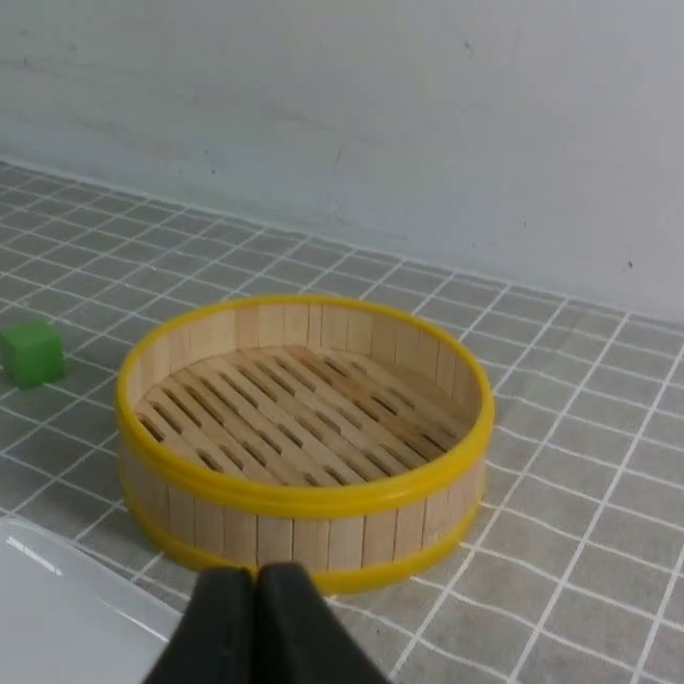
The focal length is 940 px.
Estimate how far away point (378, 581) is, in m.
0.504
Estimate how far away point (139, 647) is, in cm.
46.8
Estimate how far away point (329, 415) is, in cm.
59.4
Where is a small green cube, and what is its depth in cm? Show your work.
Pixel: (30, 351)
Edges: (24, 322), (40, 386)
Size in pixels = √((40 − 24)² + (386 − 322)²) = 66 px
Physical size ≈ 4.7 cm
Distance from the camera = focal length × physical size / size in pixels = 940 × 4.7 / 66 = 66.9 cm
